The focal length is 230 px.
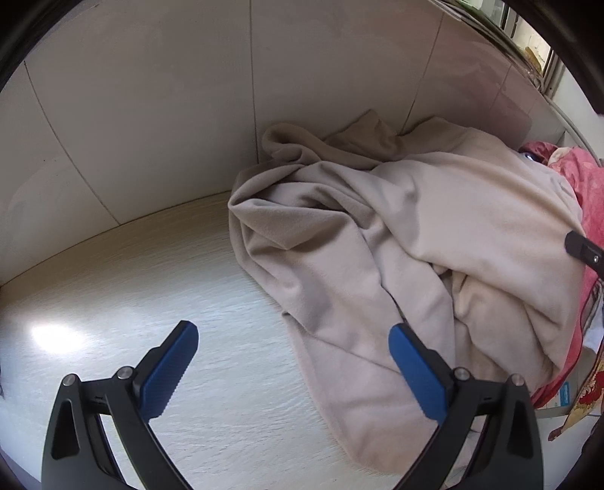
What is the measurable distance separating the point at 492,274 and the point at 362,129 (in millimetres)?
203

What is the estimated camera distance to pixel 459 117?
236 mm

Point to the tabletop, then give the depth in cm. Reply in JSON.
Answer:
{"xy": [113, 302], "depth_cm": 18.9}

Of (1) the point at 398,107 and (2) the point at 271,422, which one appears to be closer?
(2) the point at 271,422

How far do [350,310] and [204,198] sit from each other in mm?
201

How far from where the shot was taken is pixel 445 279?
175mm

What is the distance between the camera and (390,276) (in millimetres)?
178

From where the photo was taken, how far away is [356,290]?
0.181 meters

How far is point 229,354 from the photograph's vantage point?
7.09 inches

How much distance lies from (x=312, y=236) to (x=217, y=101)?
0.488 feet

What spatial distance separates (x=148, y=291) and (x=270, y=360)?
139 mm

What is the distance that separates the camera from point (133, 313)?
7.36 inches

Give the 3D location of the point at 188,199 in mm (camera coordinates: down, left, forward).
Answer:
(-66, 125, 248)

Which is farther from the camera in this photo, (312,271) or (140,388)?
(312,271)

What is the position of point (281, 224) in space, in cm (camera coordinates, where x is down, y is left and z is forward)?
(-2.4, 1.1, 18.3)

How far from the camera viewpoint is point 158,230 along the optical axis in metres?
0.231

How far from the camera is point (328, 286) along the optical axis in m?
0.191
